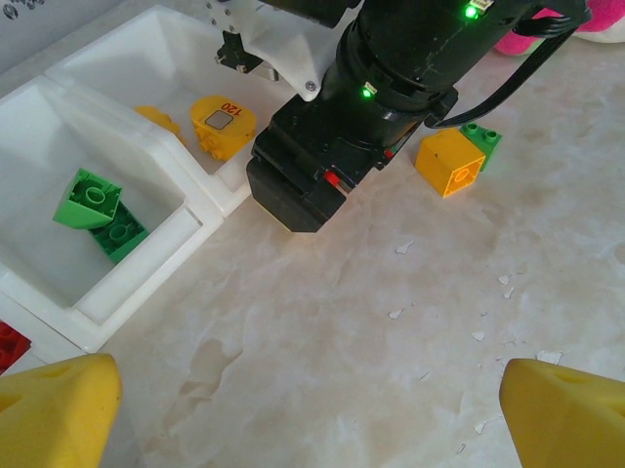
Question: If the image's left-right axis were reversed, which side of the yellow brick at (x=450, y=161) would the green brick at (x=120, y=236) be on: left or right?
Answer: right

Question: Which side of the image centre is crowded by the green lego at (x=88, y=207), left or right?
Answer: left

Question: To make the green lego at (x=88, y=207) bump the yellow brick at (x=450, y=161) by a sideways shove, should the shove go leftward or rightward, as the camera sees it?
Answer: rightward

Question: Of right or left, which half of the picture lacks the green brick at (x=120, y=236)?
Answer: right

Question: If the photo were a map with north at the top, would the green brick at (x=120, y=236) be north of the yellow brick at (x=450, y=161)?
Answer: no

